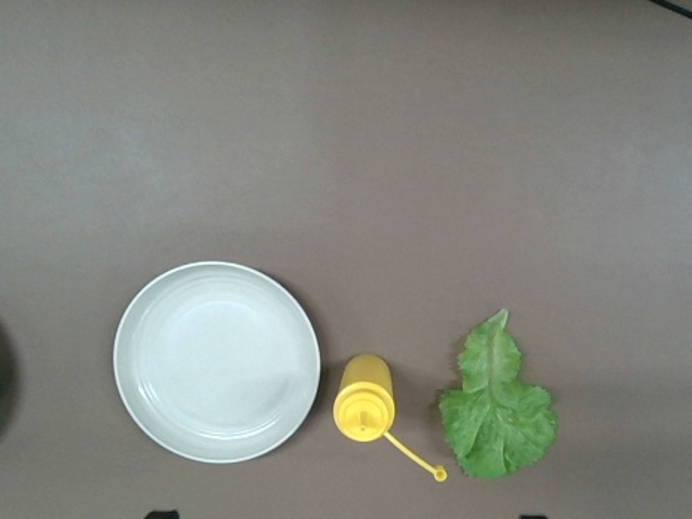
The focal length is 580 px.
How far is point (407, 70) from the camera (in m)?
0.550
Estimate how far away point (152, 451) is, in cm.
58.7
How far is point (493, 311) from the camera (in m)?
0.581
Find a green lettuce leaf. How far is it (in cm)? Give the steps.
Location: (499, 421)
Endpoints: (463, 349), (523, 466)
Apparent size = √((523 − 463)² + (466 − 349)²) = 131 px
Real size ≈ 13.7 cm
Depth = focal length × real size ÷ apparent size = 580 × 13.7 ÷ 131 = 60.7 cm
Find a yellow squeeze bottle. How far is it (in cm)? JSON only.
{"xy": [363, 412], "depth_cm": 43.6}
